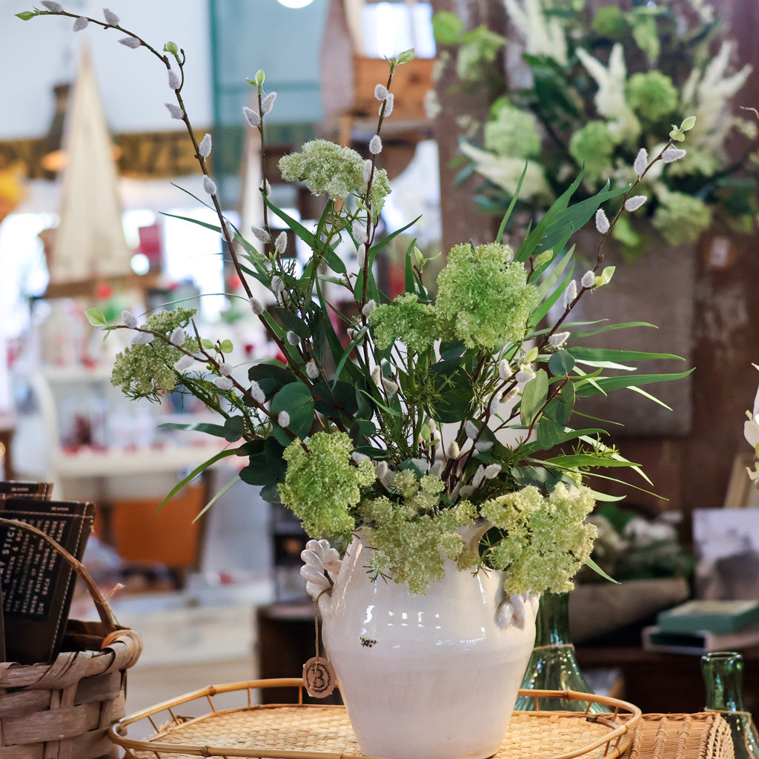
Planning a pinch grasp on the string on tag: how wide is it?
Answer: 0.1 feet
Planning a pinch grasp on the green hydrangea bloom at (415, 537): how wide is it?
Answer: 0.4 feet
From the camera's point of view, is the clear glass bottle at (555, 659) or the long green leaf at (626, 382) farther away?
Answer: the clear glass bottle
